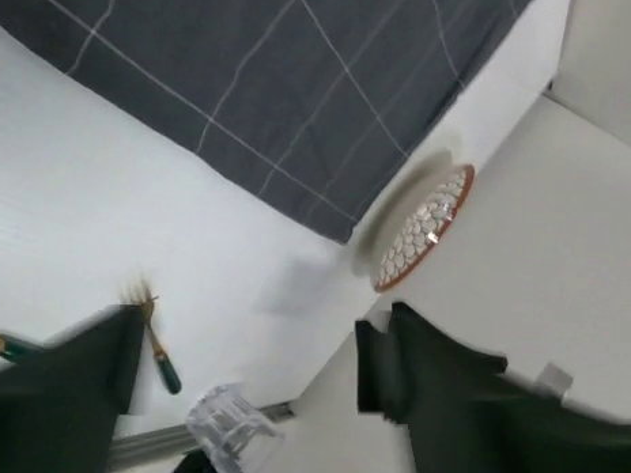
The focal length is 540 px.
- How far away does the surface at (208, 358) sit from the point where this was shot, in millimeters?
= 527
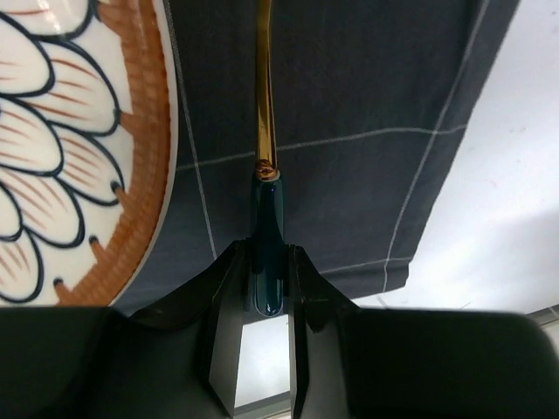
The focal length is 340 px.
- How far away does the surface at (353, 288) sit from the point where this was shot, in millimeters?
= 213
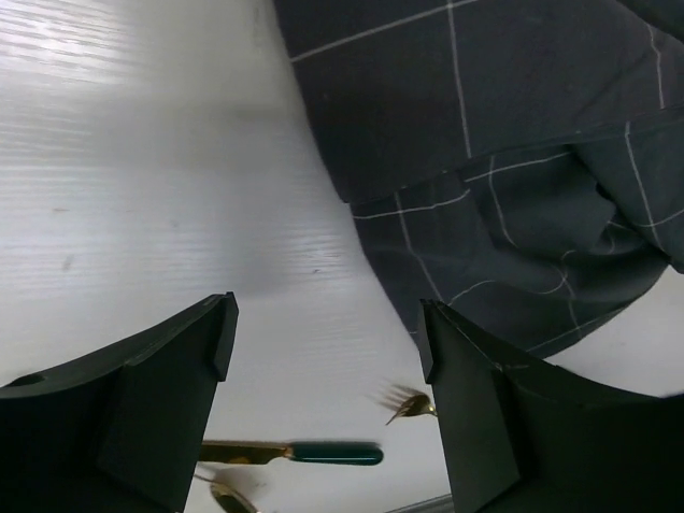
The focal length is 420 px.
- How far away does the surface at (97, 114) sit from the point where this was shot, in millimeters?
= 162
